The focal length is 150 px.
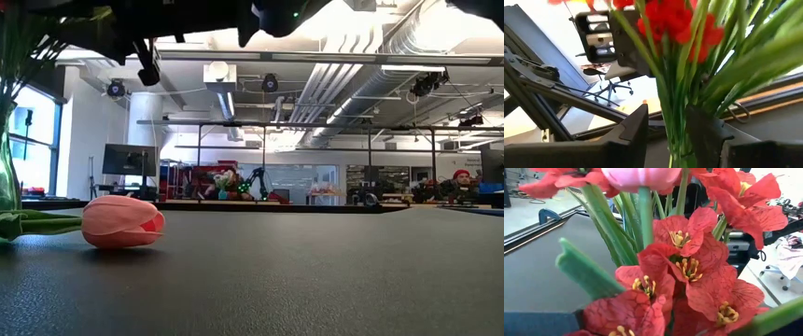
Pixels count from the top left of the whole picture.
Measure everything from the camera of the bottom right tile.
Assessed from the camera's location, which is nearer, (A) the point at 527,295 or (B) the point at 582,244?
(A) the point at 527,295

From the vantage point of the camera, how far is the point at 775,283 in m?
2.494

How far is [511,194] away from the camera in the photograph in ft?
10.352

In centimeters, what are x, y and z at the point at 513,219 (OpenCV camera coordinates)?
(-216.6, -51.1, 230.3)

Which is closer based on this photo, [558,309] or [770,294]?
[558,309]

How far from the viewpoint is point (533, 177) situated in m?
4.224

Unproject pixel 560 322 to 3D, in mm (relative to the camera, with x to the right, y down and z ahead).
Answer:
(-22, 16, 36)

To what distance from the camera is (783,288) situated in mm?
2389

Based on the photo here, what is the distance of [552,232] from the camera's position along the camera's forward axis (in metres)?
0.584

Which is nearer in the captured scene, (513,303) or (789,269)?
(513,303)

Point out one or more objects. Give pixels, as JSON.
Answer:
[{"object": "pale pink bud", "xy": [643, 177]}]

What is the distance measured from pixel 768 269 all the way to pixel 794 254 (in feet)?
1.985

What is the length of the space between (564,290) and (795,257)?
2.881m

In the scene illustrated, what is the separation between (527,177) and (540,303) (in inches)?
210.19

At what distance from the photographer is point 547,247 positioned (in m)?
0.497

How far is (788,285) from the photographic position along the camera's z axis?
2432 millimetres

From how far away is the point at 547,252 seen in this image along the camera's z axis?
1.555 feet

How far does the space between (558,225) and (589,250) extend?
221mm
